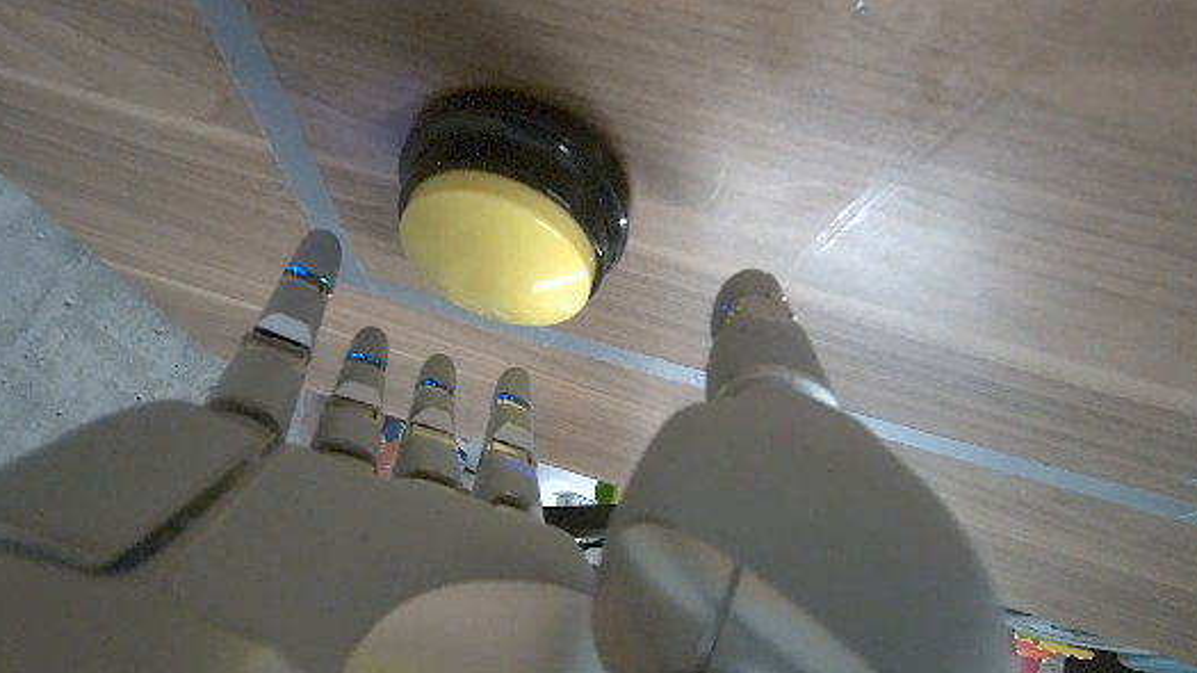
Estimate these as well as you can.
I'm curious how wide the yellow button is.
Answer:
Close to 0.067 meters.
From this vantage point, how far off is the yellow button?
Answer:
It's roughly 0.164 meters from the lens.
